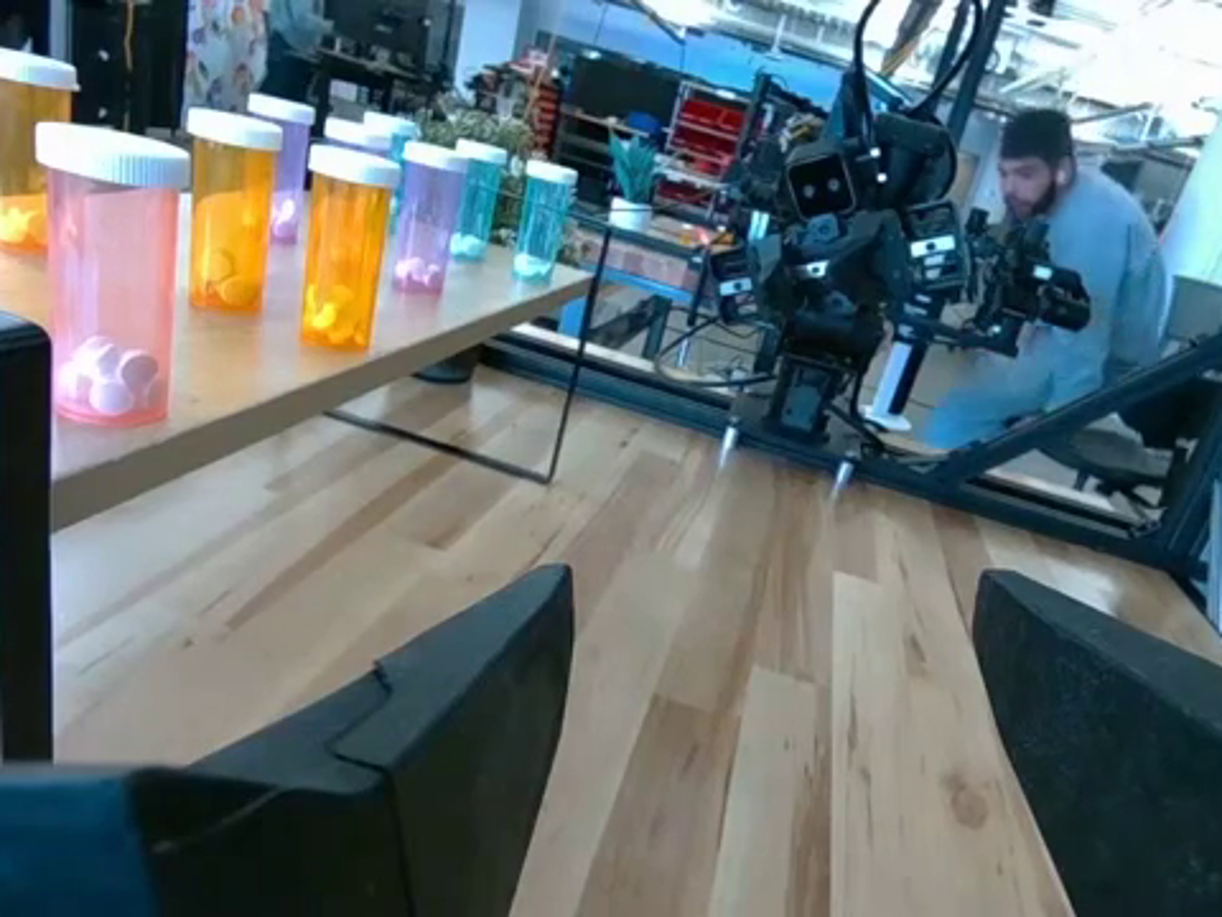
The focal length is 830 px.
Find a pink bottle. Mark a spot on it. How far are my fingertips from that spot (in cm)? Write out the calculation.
Where the fingertips would meet: pixel (792, 610), depth ≈ 11.0 cm
Pink bottle: pixel (118, 174), depth ≈ 16.7 cm
Forward = object depth - fingertip depth = 16.7 - 11.0 = 5.7 cm
Right of the fingertips ≈ -13.2 cm
Down from the fingertips ≈ -7.9 cm
Total distance = sqrt(forward^2 + right^2 + down^2) = sqrt(5.7^2 + (-13.2)^2 + (-7.9)^2) = 16.4 cm
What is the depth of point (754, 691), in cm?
41.2
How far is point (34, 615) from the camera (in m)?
0.160
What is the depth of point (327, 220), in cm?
25.4
